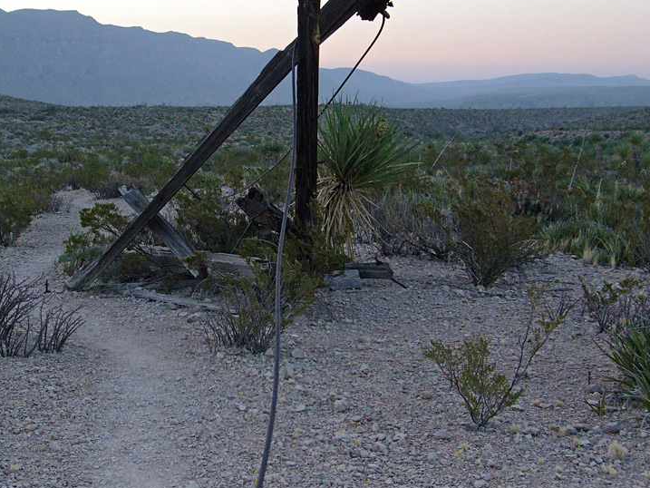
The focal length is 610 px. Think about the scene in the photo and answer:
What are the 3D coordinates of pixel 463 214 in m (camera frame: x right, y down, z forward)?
(1.51, -0.33, 6.78)

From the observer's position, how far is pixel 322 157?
631cm

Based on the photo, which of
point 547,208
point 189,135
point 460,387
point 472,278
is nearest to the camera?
point 460,387

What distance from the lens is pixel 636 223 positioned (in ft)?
27.6

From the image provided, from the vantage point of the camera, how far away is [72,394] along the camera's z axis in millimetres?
4198

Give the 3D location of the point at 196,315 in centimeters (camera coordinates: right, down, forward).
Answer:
(-126, 69, 592)

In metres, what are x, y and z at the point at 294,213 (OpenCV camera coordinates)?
(-0.30, -0.30, 5.89)

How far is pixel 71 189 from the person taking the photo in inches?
579

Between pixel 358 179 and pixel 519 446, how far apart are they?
10.8 ft

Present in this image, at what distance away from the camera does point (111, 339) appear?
211 inches

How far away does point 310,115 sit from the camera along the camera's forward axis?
5.33 metres

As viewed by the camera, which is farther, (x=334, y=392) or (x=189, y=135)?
(x=189, y=135)

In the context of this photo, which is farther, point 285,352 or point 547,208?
point 547,208

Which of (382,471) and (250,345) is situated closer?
(382,471)

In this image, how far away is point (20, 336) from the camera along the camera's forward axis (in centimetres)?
489

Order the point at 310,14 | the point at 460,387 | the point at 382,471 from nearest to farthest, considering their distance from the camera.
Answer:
the point at 382,471
the point at 460,387
the point at 310,14

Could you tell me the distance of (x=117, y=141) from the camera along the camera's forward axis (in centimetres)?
2695

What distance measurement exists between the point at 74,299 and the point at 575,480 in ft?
16.6

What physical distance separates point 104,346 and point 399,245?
13.9 ft

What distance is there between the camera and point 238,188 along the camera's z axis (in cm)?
723

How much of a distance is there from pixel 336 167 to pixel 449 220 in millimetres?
2838

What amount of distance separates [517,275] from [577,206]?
3.39 meters

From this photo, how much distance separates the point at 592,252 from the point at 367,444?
212 inches
